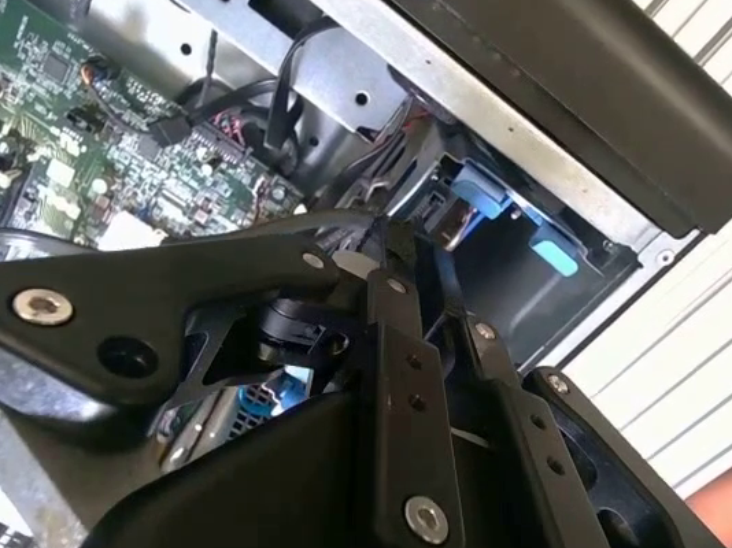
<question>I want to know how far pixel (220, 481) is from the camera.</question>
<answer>6.4 centimeters.</answer>
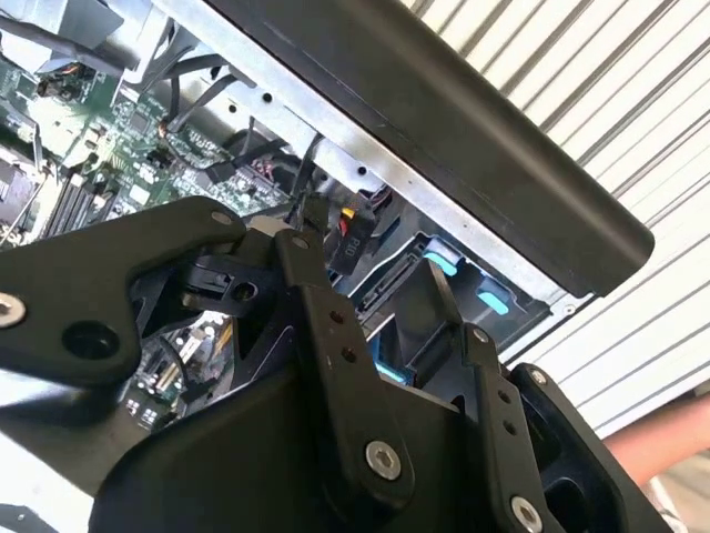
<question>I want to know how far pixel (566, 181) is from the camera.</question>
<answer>16.3 centimeters.</answer>
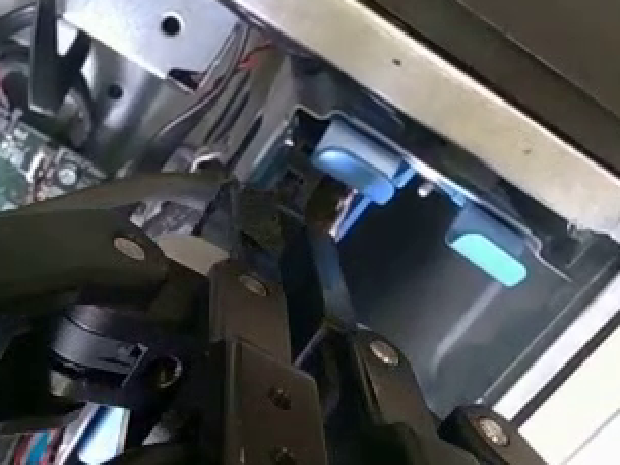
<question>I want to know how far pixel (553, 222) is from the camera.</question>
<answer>16.4 centimeters.</answer>
